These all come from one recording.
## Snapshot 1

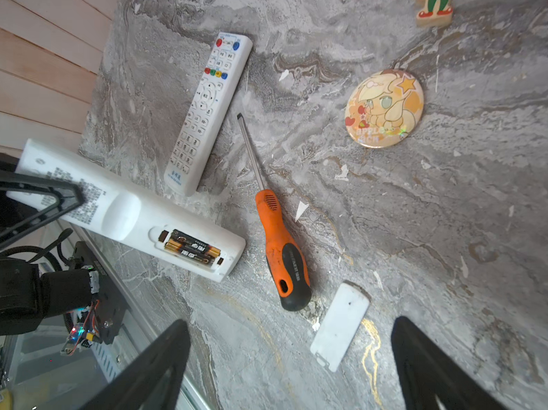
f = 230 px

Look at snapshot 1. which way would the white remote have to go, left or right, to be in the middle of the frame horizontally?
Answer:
right
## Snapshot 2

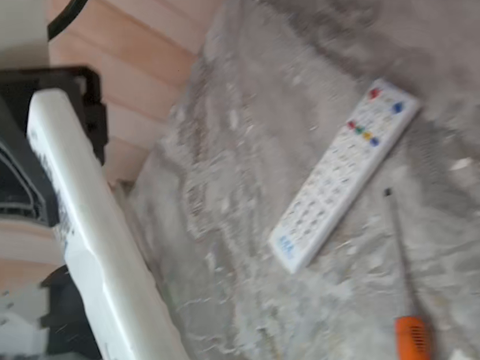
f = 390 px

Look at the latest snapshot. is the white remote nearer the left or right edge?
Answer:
right
